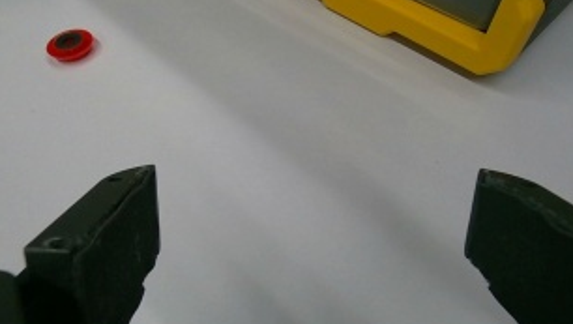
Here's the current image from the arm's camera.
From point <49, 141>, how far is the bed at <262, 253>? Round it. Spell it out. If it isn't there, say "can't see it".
can't see it
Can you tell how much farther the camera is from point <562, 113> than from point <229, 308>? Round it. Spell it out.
Six centimetres.
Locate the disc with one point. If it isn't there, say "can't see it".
<68, 45>
